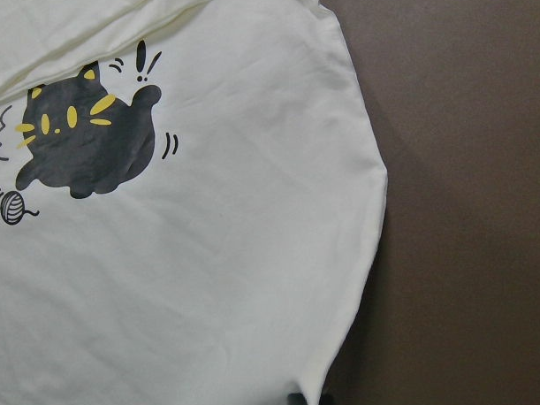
Is the camera more than 11 centimeters away from the point at x=485, y=247? Write 1 for yes and 0 for no.
=> 1
Can you tell how far the point at x=280, y=65 is from the camera? No need to be exact.
=> 31 centimeters
nearer the camera? the point at x=495, y=362 or the point at x=144, y=20
=> the point at x=495, y=362
From where this photo was taken, how far away is the point at x=353, y=83? No need to be exact.
=> 29 centimeters
